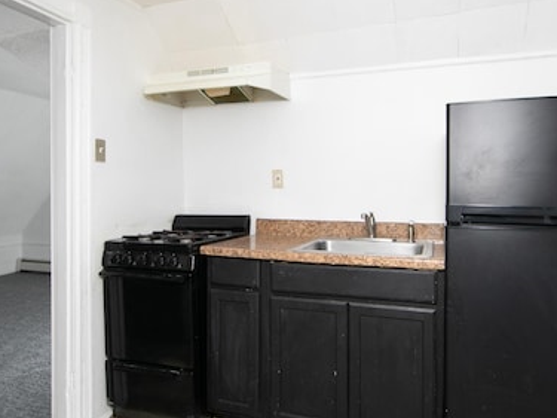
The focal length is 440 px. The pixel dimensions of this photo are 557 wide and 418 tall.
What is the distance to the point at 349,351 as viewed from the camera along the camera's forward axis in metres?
1.92

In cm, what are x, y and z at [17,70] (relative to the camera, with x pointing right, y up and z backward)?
(-218, 115, -364)

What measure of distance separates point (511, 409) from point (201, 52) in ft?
8.12

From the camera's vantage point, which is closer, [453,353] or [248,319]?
[453,353]

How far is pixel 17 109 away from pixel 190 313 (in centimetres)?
358

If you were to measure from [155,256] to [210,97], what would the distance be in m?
1.07

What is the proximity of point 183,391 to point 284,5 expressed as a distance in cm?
209

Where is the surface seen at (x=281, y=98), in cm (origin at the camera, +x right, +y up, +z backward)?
(2, 68, -272)

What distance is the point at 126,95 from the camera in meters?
2.45

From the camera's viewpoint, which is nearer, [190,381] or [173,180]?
[190,381]

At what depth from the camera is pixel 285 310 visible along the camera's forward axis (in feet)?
6.64

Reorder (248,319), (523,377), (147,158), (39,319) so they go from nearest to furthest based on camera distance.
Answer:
(523,377)
(248,319)
(147,158)
(39,319)

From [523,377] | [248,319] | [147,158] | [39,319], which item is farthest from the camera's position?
[39,319]

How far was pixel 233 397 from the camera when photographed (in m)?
2.12

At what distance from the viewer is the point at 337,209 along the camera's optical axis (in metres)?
2.63

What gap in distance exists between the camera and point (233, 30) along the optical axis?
8.53ft

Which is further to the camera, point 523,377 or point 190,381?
point 190,381

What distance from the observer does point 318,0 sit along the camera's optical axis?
2.33 m

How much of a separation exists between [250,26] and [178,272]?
148 cm

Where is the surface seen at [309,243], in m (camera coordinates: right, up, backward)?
(0.17, -0.19, -2.44)

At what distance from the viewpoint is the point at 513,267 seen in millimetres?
1596

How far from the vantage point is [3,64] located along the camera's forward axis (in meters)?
3.48

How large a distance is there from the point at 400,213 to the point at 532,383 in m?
1.12
